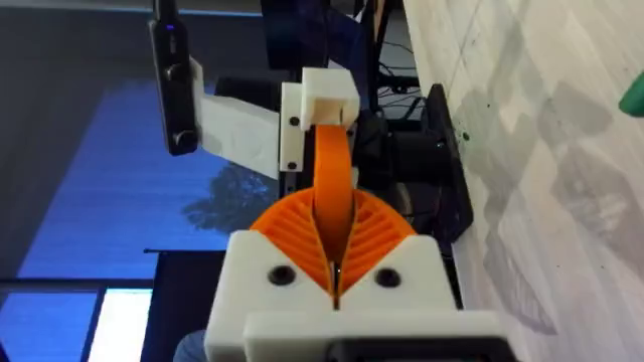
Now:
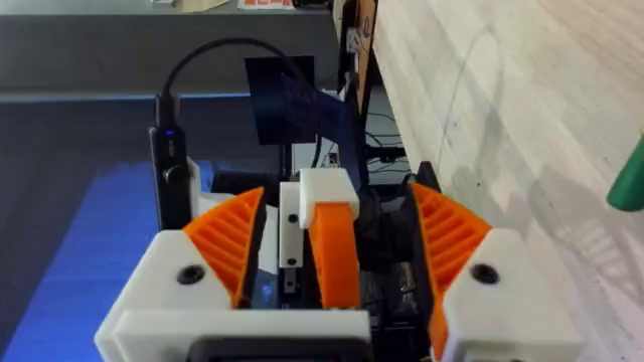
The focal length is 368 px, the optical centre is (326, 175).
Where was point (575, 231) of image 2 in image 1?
[578, 149]
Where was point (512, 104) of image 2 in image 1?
[537, 15]
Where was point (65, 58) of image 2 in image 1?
out of view
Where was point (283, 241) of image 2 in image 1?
[283, 145]
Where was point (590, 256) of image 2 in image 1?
[589, 173]
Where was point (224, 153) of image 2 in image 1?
[233, 76]
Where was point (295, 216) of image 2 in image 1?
[296, 119]
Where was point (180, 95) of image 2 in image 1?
[189, 9]
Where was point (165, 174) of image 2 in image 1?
[167, 71]
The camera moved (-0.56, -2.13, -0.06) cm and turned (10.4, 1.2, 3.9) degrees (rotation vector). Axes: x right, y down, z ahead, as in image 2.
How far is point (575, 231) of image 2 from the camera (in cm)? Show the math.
In image 1: (578, 149)
Lens distortion: small
Without the rotation = (578, 149) rotated by (-10.4, -1.2, -3.9) degrees = (567, 199)
Shift in y = 199 − 231 = -32 px
Pixels from centre = 199 − 175 = 24 px
Depth = (focal length × move down − pixels from centre × move ahead) ÷ shift = (368 × (-2.13) − 24 × (-0.06)) ÷ (-32) = (-783.84 − (-1.44)) ÷ (-32) = -782.4 ÷ (-32) = 24.4 cm
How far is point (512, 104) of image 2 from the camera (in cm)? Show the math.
In image 1: (537, 15)
Lens distortion: small
Without the rotation = (537, 15) rotated by (-10.4, -1.2, -3.9) degrees = (506, 78)
Shift in y = 78 − 104 = -26 px
Pixels from centre = 78 − 175 = -97 px
Depth = (focal length × move down − pixels from centre × move ahead) ÷ shift = (368 × (-2.13) − (-97) × (-0.06)) ÷ (-26) = (-783.84 − 5.82) ÷ (-26) = -789.66 ÷ (-26) = 30.4 cm
